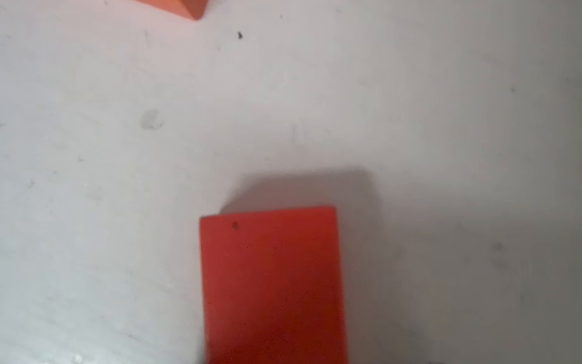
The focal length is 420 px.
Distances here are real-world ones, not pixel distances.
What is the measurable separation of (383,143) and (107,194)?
0.069 metres

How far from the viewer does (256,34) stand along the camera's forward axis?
0.102 m

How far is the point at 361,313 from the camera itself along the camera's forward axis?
101mm

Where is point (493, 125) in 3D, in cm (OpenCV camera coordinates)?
(5.0, -1.3, 9.8)

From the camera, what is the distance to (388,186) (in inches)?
3.95

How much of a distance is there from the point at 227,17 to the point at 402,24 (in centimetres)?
4.4

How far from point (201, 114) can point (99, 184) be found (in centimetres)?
3.0

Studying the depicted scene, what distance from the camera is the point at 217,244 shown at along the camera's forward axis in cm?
8.8

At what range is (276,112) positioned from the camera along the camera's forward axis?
0.102 m

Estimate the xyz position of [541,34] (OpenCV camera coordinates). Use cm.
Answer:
(6.2, -3.4, 9.7)

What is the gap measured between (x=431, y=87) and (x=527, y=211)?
0.036 metres

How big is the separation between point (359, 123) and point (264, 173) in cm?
2.6

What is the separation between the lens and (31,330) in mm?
107

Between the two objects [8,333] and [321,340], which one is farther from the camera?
[8,333]

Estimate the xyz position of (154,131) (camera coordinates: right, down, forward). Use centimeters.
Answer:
(-3.3, -1.2, 10.4)

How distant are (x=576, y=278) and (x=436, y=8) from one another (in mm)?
69

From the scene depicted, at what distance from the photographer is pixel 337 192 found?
0.332 feet

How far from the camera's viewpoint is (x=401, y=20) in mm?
99

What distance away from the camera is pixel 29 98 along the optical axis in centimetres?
10.7
